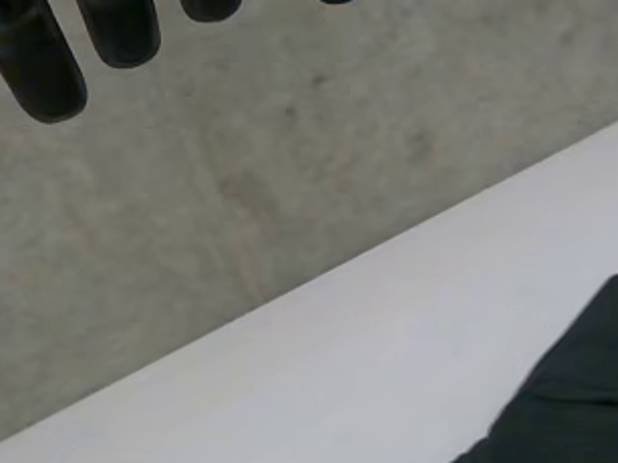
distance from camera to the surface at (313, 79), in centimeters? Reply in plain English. The camera sees the surface at (313, 79) at a depth of 74.1 cm.
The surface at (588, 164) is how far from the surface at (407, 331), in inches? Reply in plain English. From the surface at (407, 331) to the surface at (588, 164) it is 12.5 in.
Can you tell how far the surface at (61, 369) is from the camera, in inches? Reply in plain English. The surface at (61, 369) has a depth from the camera of 27.4 in.
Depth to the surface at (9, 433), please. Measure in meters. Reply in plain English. In this image, the depth of the surface at (9, 433) is roughly 0.685 m.
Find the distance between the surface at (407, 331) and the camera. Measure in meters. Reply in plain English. Relative to the camera, the surface at (407, 331) sits at a depth of 0.554 m.
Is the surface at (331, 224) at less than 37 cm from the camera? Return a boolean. false
